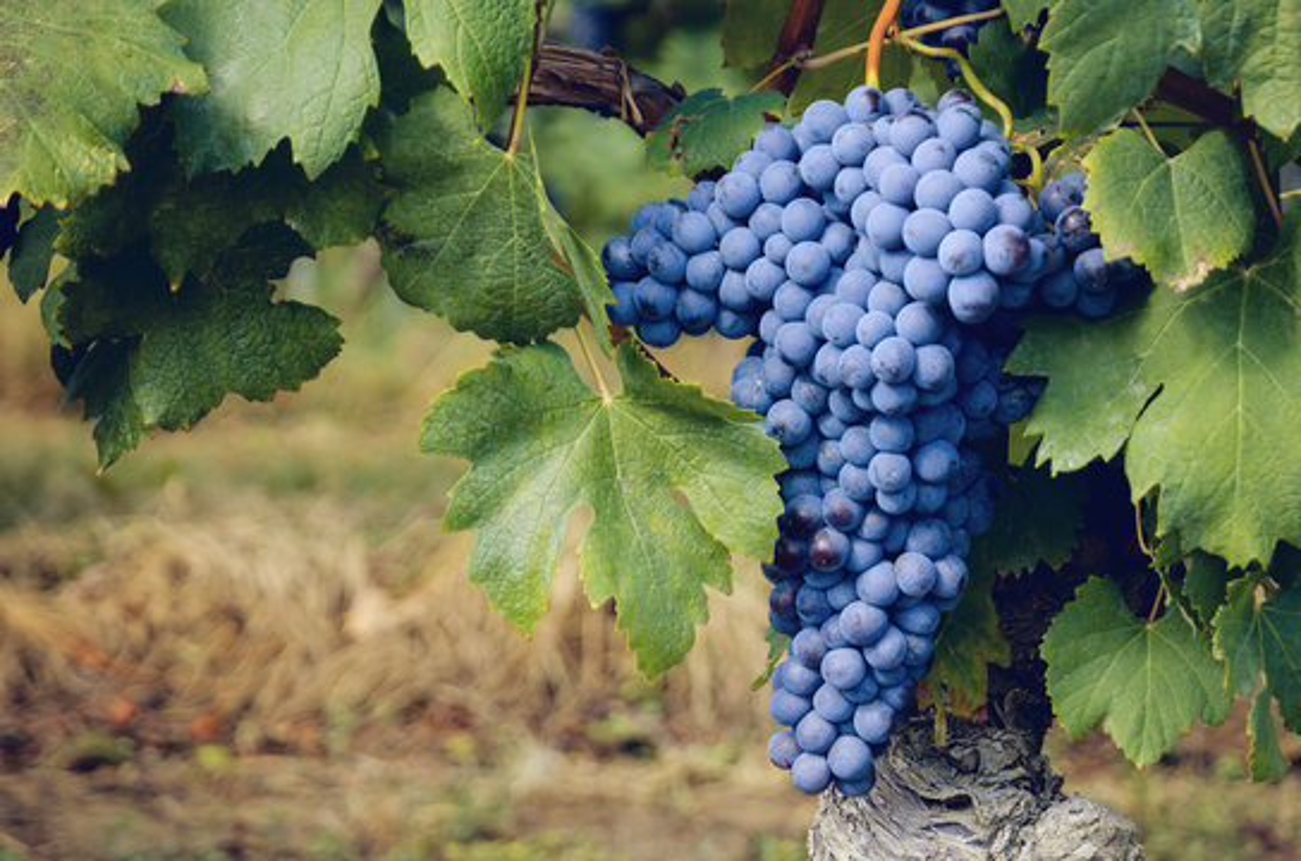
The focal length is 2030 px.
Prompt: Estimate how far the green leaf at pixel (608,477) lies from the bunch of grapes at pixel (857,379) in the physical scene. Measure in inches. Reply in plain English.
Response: The bunch of grapes at pixel (857,379) and the green leaf at pixel (608,477) sit about 3.4 inches from each other.

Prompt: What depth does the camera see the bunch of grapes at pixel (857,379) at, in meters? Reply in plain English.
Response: The bunch of grapes at pixel (857,379) sits 0.621 meters from the camera.

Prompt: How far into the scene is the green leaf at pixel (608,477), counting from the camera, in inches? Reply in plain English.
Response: The green leaf at pixel (608,477) lies at roughly 25.6 inches from the camera.

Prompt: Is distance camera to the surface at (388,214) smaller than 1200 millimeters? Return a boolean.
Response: True

